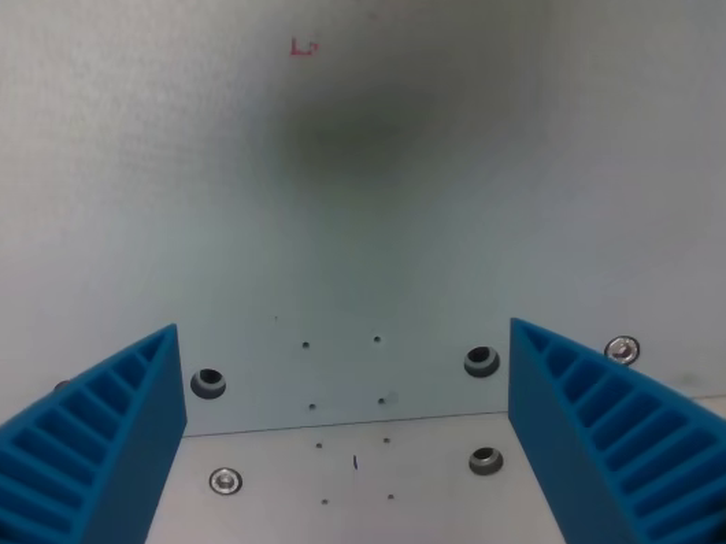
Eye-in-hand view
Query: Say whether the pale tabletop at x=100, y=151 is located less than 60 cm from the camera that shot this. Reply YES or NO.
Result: YES.
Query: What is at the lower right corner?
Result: It is a blue, ribbed gripper finger.
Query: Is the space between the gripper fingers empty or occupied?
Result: The space between the gripper fingers is empty.
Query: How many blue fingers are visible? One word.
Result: Two
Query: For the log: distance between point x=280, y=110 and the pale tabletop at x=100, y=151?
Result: approx 6.9 cm
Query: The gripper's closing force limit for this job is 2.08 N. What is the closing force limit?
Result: The closing force limit is 2.08 N.
